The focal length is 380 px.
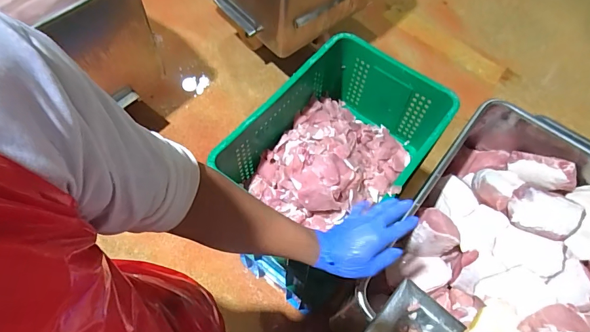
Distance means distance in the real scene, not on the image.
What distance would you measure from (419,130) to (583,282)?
51.6 centimetres

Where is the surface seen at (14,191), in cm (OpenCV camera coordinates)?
(-13.3, 1.2, 18.1)

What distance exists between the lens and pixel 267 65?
77.97 inches

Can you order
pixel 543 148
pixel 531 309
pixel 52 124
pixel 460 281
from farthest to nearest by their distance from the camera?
1. pixel 543 148
2. pixel 460 281
3. pixel 531 309
4. pixel 52 124

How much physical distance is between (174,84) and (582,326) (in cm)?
184.7

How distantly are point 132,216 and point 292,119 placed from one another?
725mm

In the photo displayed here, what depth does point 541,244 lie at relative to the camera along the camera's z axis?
870 millimetres

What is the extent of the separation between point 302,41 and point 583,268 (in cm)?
128.5

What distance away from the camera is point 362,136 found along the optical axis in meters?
1.09

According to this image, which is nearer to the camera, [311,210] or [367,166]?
[311,210]

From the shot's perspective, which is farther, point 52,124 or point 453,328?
point 453,328

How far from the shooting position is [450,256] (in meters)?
1.00

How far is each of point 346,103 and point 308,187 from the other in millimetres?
402

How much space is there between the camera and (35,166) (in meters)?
0.20

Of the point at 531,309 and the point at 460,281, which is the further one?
the point at 460,281

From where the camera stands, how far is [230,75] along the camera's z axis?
191.6 cm

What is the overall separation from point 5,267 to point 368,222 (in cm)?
47.2

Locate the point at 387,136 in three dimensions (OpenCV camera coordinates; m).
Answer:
(0.268, -0.087, 1.107)

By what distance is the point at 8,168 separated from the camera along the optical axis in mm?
181

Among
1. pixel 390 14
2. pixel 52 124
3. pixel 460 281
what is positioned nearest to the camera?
pixel 52 124

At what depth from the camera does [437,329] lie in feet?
1.88

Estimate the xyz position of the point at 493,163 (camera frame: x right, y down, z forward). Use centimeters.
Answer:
(57.3, -0.7, 109.8)

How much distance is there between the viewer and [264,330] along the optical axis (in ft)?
4.45
